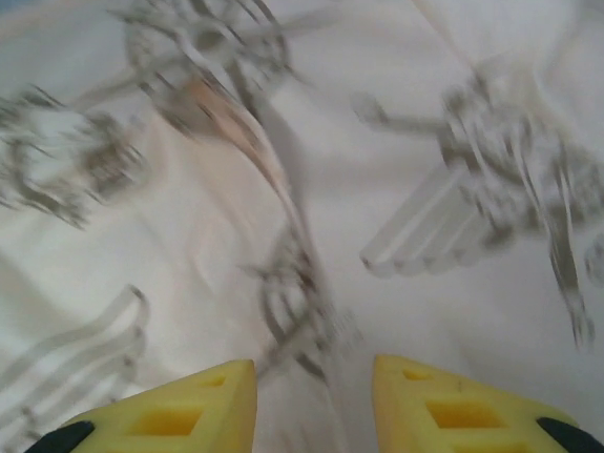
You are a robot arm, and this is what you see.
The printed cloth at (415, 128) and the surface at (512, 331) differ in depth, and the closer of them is the surface at (512, 331).
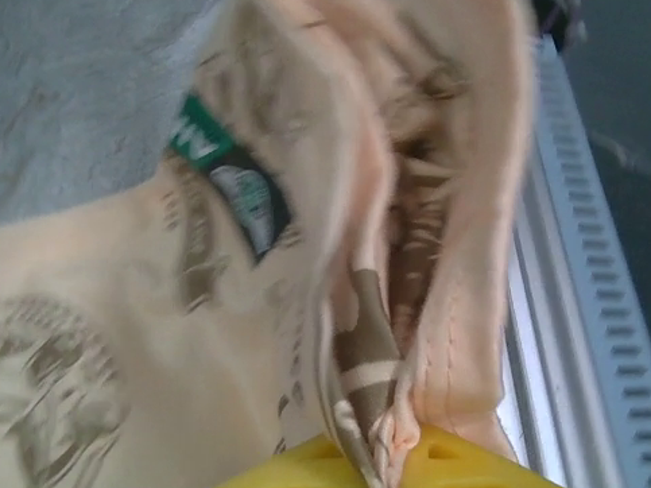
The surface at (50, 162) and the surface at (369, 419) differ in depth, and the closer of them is the surface at (369, 419).
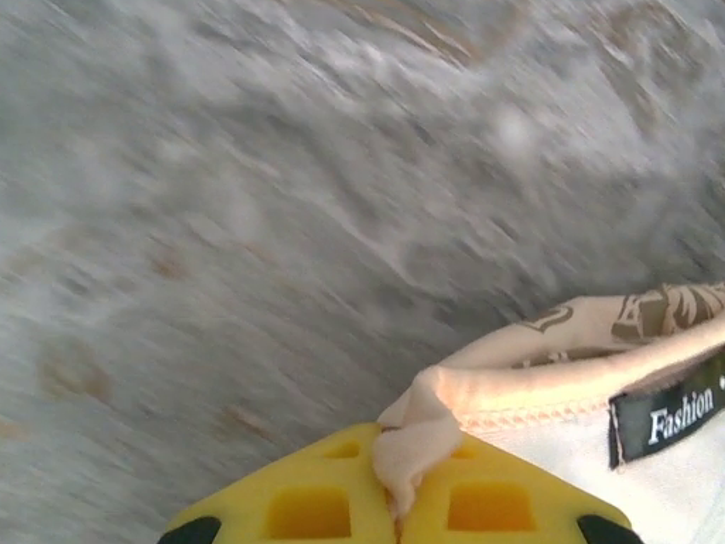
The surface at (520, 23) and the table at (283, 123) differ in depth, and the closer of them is the table at (283, 123).
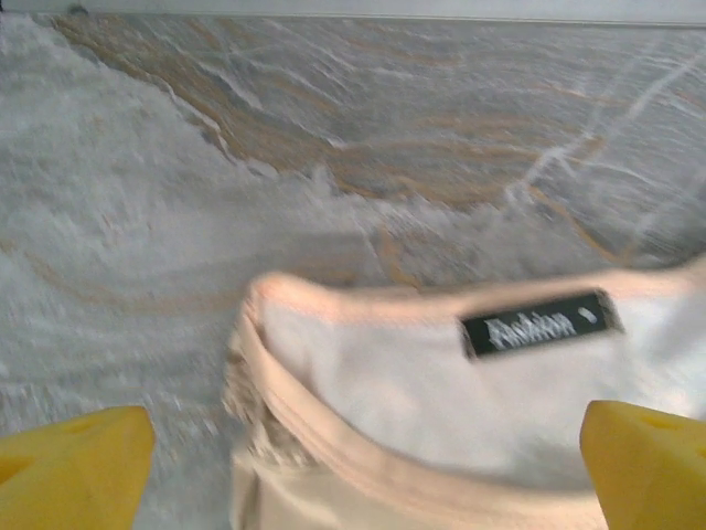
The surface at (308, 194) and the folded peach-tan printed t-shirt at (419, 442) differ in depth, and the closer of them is the folded peach-tan printed t-shirt at (419, 442).
